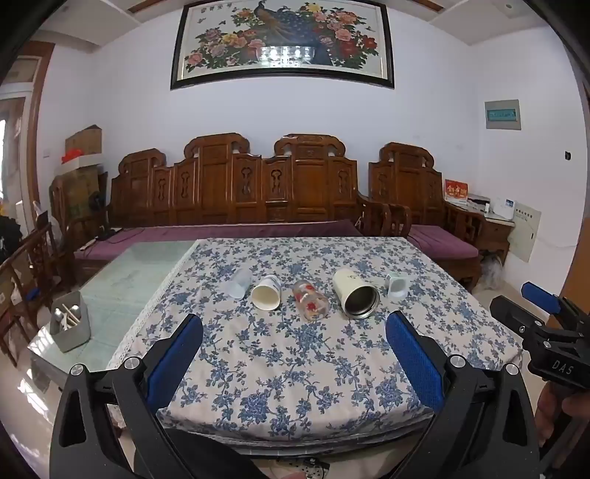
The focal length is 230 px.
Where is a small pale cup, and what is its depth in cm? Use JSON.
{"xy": [396, 285], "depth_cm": 58.0}
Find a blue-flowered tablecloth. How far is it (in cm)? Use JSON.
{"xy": [295, 369], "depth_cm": 38.3}
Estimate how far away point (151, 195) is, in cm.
155.7
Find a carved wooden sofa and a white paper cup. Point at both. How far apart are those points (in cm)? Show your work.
Carved wooden sofa: pixel (236, 192), depth ≈ 158.7 cm
White paper cup: pixel (266, 292), depth ≈ 53.5 cm
Difference across the image ≈ 63.9 cm
Depth difference = 158.7 - 53.5 = 105.2 cm
Distance = sqrt(difference across the image^2 + depth difference^2) = sqrt(63.9^2 + 105.2^2) = 123.1 cm
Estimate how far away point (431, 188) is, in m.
1.611
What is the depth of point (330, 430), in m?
0.280
